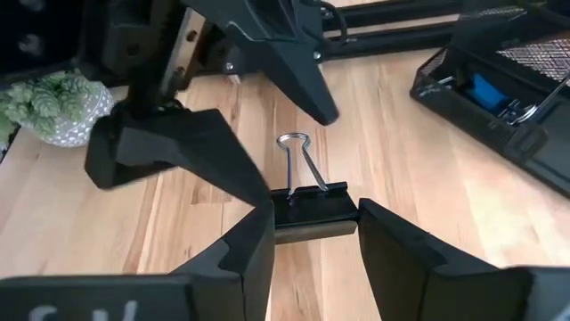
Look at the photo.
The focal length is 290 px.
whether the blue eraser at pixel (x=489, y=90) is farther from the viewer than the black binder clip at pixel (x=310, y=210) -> Yes.
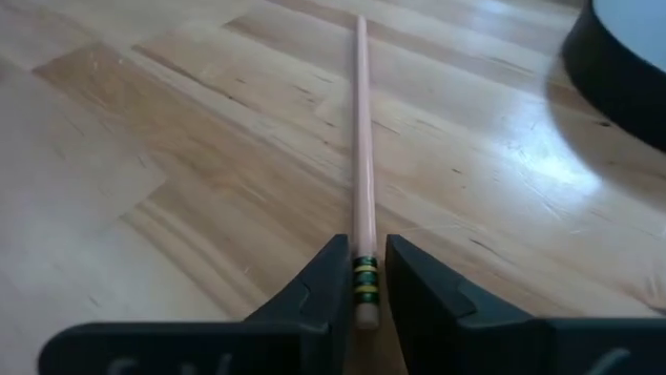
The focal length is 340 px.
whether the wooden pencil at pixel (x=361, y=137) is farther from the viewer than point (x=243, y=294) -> Yes.
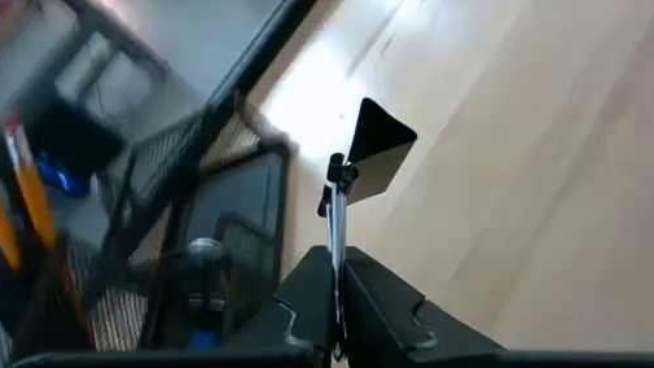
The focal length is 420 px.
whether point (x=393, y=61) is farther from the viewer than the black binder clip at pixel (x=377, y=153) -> Yes.
